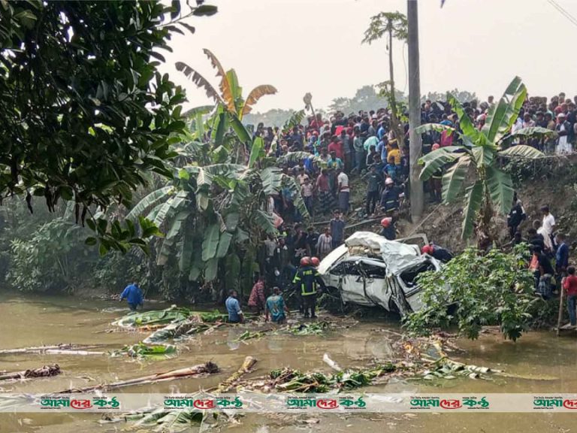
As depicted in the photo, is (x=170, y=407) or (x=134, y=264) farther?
(x=134, y=264)

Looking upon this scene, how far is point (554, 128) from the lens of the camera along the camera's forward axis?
51.5ft

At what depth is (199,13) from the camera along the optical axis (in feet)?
11.7

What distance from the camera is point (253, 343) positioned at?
1251cm

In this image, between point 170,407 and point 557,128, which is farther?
point 557,128

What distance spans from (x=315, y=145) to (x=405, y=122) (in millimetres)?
2863

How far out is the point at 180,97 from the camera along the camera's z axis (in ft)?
12.0

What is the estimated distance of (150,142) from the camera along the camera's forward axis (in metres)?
3.58

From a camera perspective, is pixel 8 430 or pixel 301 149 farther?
pixel 301 149

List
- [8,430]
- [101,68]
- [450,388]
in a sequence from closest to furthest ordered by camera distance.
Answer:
1. [101,68]
2. [8,430]
3. [450,388]

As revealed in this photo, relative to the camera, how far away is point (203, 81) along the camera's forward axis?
17.3 metres

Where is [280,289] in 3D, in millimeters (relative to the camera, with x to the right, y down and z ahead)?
(-203, 1837, 16551)

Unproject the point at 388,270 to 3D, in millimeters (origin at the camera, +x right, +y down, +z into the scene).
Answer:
(2036, 1092, 13366)

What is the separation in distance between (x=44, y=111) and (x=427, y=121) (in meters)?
16.2

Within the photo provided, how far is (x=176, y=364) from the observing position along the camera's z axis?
10751 millimetres

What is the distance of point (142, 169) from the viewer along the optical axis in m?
3.57

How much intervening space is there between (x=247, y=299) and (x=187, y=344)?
4.55 m

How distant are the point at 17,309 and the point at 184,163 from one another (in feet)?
20.3

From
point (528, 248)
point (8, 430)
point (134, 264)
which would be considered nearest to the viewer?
point (8, 430)

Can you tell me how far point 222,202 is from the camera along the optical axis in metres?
17.2

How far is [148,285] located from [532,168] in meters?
11.0

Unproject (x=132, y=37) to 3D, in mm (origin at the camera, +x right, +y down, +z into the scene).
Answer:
(-820, -939, 3408)

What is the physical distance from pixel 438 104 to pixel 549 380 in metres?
11.3
